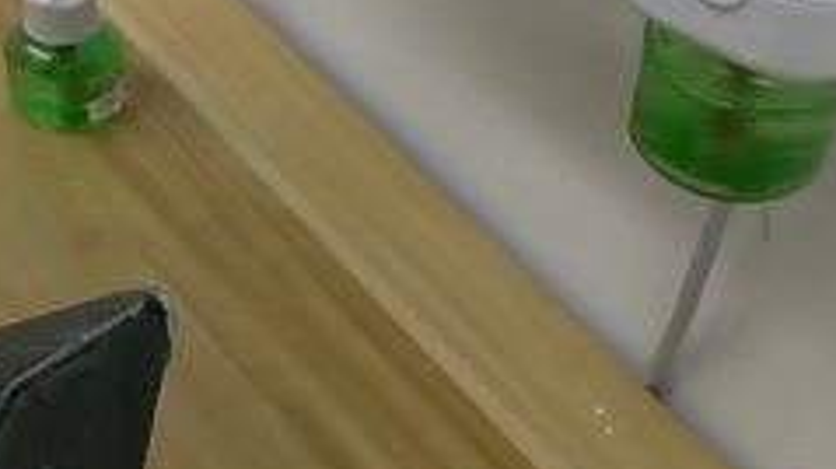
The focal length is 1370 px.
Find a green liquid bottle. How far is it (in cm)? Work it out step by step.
Pixel: (736, 134)
Edges: (639, 99), (827, 152)
Span in pixels = sqrt((827 - 639)^2 + (152 - 99)^2) = 195 px
Real span ≈ 4.7 cm
Depth = focal length * real span / span in pixels = 1370 * 4.7 / 195 = 33.0 cm
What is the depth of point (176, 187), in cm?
50.7
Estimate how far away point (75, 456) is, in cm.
8.3
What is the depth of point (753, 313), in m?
0.481
